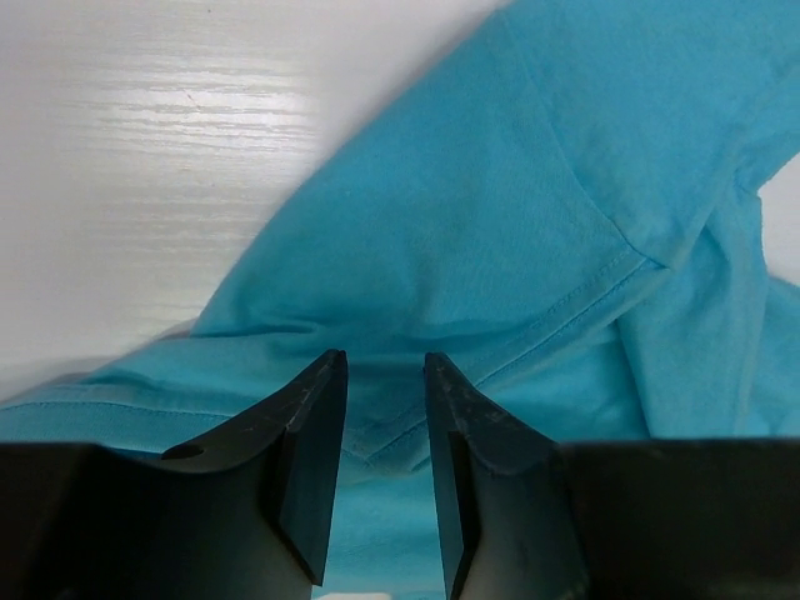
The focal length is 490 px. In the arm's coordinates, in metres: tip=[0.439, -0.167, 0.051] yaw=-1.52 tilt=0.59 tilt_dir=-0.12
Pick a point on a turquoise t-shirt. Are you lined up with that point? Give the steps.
Turquoise t-shirt: pixel (500, 213)
Spot straight below the gripper: (379, 335)
Error right in the image ≈ 0.040 m
Error up in the image ≈ 0.042 m
Image right, in the arm's axes = (cos(yaw), sin(yaw)) = (cos(-1.52), sin(-1.52)) = (0.051, -0.999)
Image up, in the arm's axes = (-sin(yaw), cos(yaw)) = (0.999, 0.051)
Move = error right × image right + error up × image up = 0.040 × (0.051, -0.999) + 0.042 × (0.999, 0.051) = (0.044, -0.038) m
Target = tip + move = (0.439, -0.167) + (0.044, -0.038) = (0.483, -0.205) m
Length of the move = √(0.044² + (-0.038)²) = 0.058 m
Lined up (within 0.02 m)? 0.058 ≥ 0.02, so no
